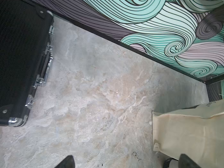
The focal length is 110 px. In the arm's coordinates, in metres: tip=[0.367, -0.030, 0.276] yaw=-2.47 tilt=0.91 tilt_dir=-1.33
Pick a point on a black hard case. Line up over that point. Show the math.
Black hard case: at (7, 56)
Where the gripper would land: (82, 143)
Error right in the image ≈ -0.186 m
Error up in the image ≈ 0.172 m
Image right, in the arm's axes = (cos(yaw), sin(yaw)) = (cos(-2.47), sin(-2.47)) = (-0.783, -0.622)
Image up, in the arm's axes = (-sin(yaw), cos(yaw)) = (0.622, -0.783)
Move = error right * image right + error up * image up = -0.186 * (-0.783, -0.622) + 0.172 * (0.622, -0.783) = (0.253, -0.019) m
Target = tip + move = (0.367, -0.030) + (0.253, -0.019) = (0.620, -0.049) m
Length of the move = sqrt(0.253^2 + (-0.019)^2) = 0.254 m
Lined up to begin with (within 0.02 m)? 0.254 >= 0.02, so no
